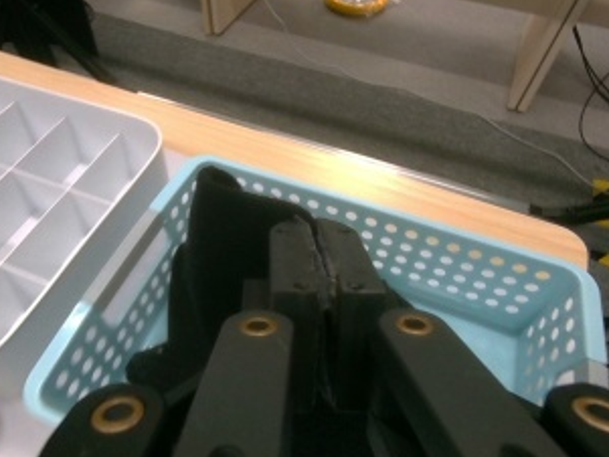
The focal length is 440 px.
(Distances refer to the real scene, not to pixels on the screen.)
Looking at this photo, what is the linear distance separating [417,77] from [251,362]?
174.0cm

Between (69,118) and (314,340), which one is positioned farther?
(69,118)

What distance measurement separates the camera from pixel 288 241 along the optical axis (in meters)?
0.098

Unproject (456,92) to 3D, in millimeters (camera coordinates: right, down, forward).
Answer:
(538, -489, 1612)

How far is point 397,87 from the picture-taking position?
5.267ft

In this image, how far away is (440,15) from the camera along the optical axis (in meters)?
1.921

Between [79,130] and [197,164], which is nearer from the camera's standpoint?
[197,164]

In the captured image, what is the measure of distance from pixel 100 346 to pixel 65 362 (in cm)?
2.9

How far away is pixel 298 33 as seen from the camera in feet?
5.878

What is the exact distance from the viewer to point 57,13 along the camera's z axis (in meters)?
1.331

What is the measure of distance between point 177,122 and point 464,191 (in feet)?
3.343

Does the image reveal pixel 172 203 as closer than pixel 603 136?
Yes

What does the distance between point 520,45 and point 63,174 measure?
1.869 m

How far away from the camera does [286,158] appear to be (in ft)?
1.581

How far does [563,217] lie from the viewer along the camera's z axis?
48.64 inches

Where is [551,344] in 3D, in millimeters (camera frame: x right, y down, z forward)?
(162, 77, 304)

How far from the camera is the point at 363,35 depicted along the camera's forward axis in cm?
180.4
